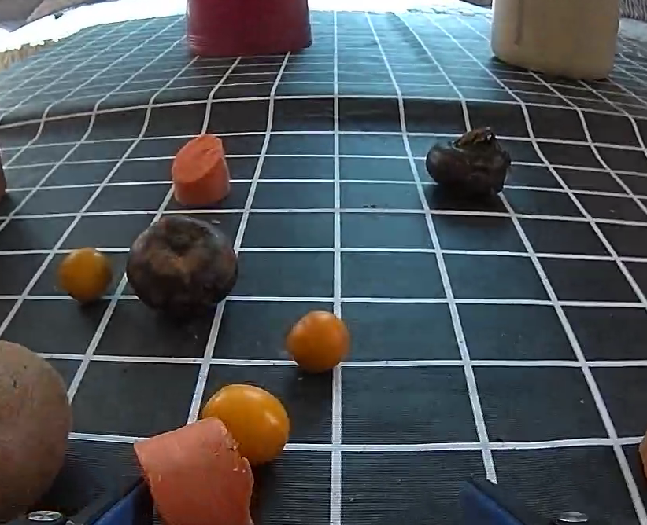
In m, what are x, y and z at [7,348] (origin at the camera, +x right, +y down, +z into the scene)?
(-0.087, 0.021, 0.144)

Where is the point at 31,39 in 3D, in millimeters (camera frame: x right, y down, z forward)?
(-735, -600, 1310)

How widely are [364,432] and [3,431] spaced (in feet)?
0.34

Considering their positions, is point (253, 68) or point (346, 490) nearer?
point (346, 490)

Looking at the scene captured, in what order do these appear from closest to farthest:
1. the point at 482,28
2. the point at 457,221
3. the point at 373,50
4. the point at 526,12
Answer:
the point at 457,221 < the point at 526,12 < the point at 373,50 < the point at 482,28

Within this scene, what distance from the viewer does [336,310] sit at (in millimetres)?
221

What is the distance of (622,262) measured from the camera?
256 millimetres

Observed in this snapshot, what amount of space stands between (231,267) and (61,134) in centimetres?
26.6

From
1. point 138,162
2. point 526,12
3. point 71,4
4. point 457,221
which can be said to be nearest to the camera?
point 457,221

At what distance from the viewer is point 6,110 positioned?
17.09 inches

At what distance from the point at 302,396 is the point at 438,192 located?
6.53 inches

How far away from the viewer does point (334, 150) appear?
35.9 cm

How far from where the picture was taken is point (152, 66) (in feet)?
1.72

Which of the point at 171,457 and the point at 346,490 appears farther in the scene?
the point at 346,490

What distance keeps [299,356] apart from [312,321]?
0.01 meters

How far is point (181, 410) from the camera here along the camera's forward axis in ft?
0.58

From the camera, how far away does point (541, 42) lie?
48.5 centimetres

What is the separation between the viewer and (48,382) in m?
0.14

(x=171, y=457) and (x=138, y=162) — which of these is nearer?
(x=171, y=457)

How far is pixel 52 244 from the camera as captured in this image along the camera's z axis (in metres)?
0.27

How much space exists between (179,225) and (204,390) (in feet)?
0.22

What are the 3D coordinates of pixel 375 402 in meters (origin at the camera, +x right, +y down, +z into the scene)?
(0.016, 0.044, 0.180)
